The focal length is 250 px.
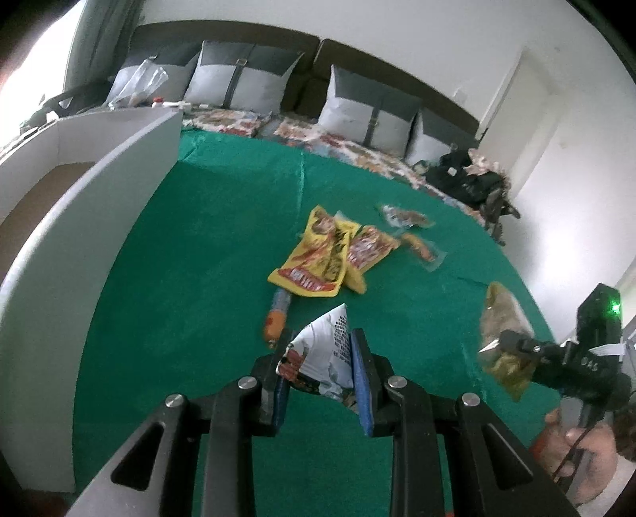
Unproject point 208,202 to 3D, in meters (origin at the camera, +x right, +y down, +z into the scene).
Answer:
(-0.154, -0.097, 0.302)

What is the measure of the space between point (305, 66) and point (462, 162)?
1123mm

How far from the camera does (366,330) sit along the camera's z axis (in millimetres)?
246

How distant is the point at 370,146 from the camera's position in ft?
4.092

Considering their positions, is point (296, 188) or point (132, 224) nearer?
point (132, 224)

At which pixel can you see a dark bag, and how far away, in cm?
(473, 182), 119.3 cm

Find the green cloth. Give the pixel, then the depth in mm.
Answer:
(190, 258), 230 mm

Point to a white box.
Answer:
(79, 222)

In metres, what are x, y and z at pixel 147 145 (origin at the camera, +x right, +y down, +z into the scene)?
(-0.205, -0.152, 0.206)

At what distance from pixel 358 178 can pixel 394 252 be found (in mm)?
277

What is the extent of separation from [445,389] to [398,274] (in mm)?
172

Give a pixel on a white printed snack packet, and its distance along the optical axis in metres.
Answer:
(324, 357), 0.103 metres

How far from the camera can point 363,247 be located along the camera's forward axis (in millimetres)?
313

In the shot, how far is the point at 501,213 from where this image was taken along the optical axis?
1.273m

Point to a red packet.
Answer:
(370, 251)

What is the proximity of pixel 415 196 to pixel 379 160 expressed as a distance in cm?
59.6

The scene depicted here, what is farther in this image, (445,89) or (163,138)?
(445,89)

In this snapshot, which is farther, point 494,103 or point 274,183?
point 494,103

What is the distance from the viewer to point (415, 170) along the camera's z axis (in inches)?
48.85

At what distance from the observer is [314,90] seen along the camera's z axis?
44.38 inches

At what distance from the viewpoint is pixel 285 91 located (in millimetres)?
1079

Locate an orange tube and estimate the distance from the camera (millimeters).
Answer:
(276,316), 203 millimeters

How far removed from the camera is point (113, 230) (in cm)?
17.3
